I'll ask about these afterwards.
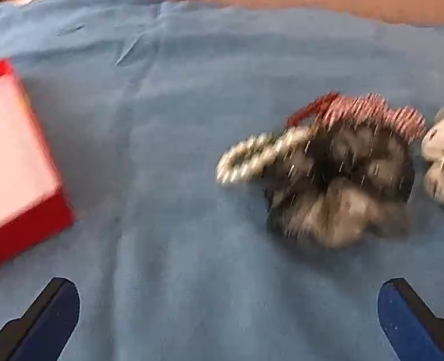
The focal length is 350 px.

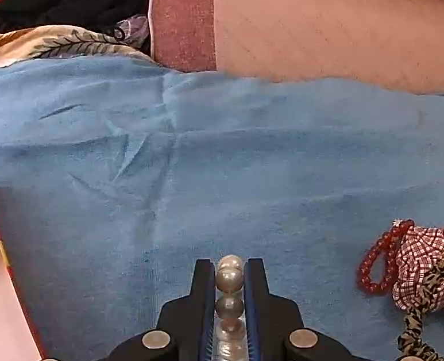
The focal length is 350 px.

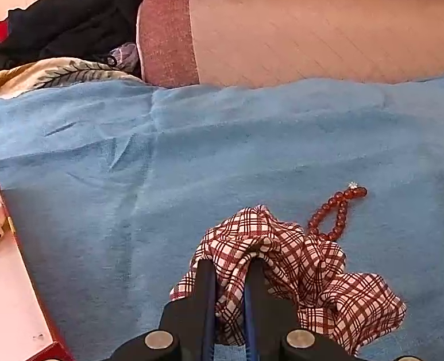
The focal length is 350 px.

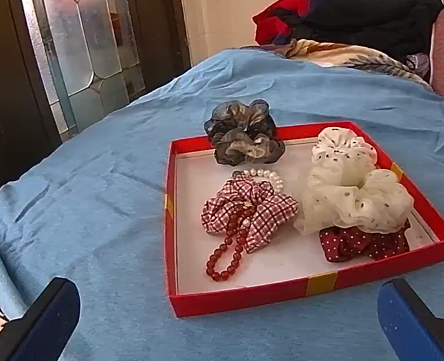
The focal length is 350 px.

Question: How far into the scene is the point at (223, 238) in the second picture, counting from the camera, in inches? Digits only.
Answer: 9.4

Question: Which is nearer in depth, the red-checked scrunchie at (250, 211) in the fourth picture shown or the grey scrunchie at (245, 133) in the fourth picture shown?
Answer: red-checked scrunchie

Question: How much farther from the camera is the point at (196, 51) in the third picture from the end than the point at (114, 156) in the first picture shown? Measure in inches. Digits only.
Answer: 9.7

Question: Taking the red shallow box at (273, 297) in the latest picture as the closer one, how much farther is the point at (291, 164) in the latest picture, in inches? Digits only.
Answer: 6.7

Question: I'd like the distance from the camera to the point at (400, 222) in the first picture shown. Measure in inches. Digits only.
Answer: 7.2

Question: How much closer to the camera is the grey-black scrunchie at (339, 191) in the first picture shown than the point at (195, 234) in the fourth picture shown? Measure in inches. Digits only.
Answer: 6.9

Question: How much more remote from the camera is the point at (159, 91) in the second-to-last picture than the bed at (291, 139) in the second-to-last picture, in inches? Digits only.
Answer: 6.9

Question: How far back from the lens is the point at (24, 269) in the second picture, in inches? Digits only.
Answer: 8.2

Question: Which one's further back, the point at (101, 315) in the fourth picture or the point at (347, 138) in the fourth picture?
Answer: point at (347, 138) in the fourth picture

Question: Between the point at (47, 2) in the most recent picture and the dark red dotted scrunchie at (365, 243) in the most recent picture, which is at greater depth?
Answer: point at (47, 2) in the most recent picture

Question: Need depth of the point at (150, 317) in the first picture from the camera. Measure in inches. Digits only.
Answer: 6.8

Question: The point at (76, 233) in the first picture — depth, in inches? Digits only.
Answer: 8.2

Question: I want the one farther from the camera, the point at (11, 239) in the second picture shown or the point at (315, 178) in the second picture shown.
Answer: point at (315, 178) in the second picture shown

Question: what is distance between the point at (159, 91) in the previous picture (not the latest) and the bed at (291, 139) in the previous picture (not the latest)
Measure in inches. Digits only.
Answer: 10.4

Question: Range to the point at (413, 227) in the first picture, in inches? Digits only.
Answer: 8.4

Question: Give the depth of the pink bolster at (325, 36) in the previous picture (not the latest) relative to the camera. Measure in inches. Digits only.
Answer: 21.3

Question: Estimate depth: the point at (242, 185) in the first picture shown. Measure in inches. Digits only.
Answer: 9.6

